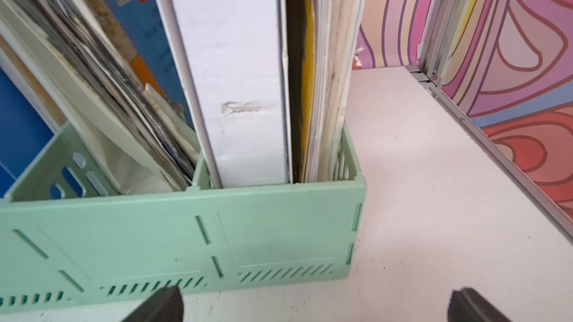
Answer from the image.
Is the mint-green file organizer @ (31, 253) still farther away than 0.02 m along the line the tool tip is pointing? yes
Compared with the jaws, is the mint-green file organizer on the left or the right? left
